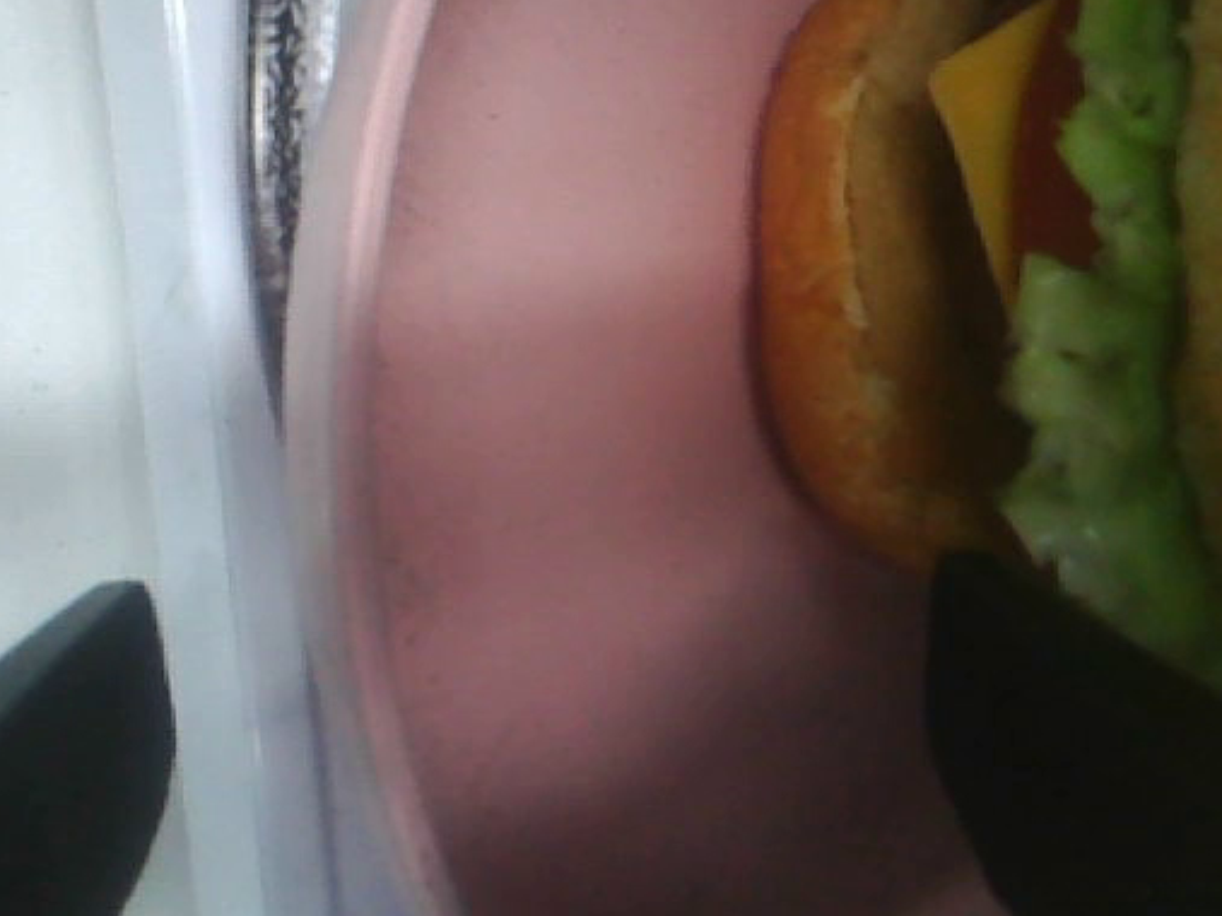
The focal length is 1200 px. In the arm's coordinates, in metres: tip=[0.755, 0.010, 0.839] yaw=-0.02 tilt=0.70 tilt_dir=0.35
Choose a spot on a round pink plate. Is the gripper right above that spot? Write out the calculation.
Round pink plate: at (579, 526)
Going straight down, the gripper lands at: (452, 611)
Offset right in the picture ≈ 0.022 m
Offset up in the picture ≈ 0.004 m
Picture right, in the arm's axes = (cos(yaw), sin(yaw)) = (cos(-0.02), sin(-0.02)) = (1.000, -0.020)
Picture up, in the arm's axes = (-sin(yaw), cos(yaw)) = (0.020, 1.000)
Move = offset right * picture right + offset up * picture up = 0.022 * (1.000, -0.020) + 0.004 * (0.020, 1.000) = (0.022, 0.004) m
Goal = tip + move = (0.755, 0.010) + (0.022, 0.004) = (0.777, 0.014) m
Distance to move = sqrt(0.022^2 + 0.004^2) = 0.022 m
Lined up (within 0.02 m)? 0.022 >= 0.02, so no
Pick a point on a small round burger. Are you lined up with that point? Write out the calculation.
Small round burger: at (1037, 259)
Going straight down, the gripper lands at: (452, 611)
Offset right in the picture ≈ 0.044 m
Offset up in the picture ≈ 0.039 m
Picture right, in the arm's axes = (cos(yaw), sin(yaw)) = (cos(-0.02), sin(-0.02)) = (1.000, -0.020)
Picture up, in the arm's axes = (-sin(yaw), cos(yaw)) = (0.020, 1.000)
Move = offset right * picture right + offset up * picture up = 0.044 * (1.000, -0.020) + 0.039 * (0.020, 1.000) = (0.045, 0.038) m
Goal = tip + move = (0.755, 0.010) + (0.045, 0.038) = (0.800, 0.048) m
Distance to move = sqrt(0.045^2 + 0.038^2) = 0.059 m
Lined up (within 0.02 m)? 0.059 >= 0.02, so no
